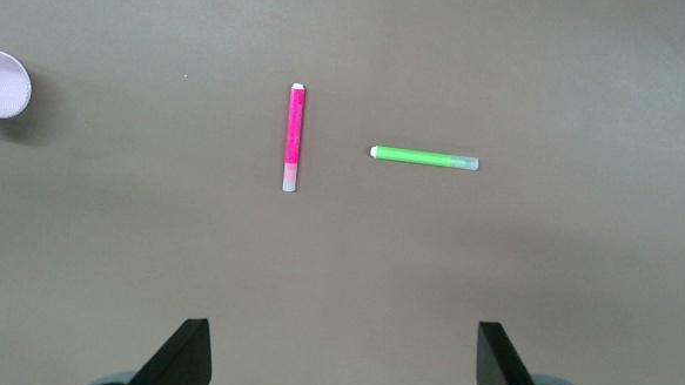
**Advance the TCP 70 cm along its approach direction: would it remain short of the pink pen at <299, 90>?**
no

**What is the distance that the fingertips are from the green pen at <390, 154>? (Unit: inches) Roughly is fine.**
approximately 16 in

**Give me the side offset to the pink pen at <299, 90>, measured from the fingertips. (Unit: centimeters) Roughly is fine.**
left: 8 cm

